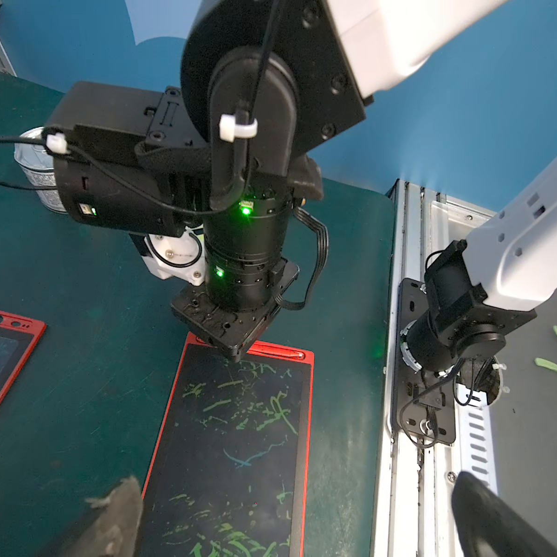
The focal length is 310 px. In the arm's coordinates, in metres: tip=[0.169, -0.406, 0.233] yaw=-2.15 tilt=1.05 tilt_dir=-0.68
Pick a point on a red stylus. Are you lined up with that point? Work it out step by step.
Red stylus: at (280, 353)
Going straight down, the gripper lands at: (252, 506)
Gap right in the image ≈ 0.021 m
Gap up in the image ≈ 0.137 m
Image right, in the arm's axes = (cos(yaw), sin(yaw)) = (cos(-2.15), sin(-2.15)) = (-0.547, -0.837)
Image up, in the arm's axes = (-sin(yaw), cos(yaw)) = (0.837, -0.547)
Move = gap right * image right + gap up * image up = 0.021 * (-0.547, -0.837) + 0.137 * (0.837, -0.547) = (0.103, -0.093) m
Target = tip + move = (0.169, -0.406) + (0.103, -0.093) = (0.272, -0.499) m
Distance to move = sqrt(0.103^2 + (-0.093)^2) = 0.139 m
Lined up (within 0.02 m)? 0.139 >= 0.02, so no
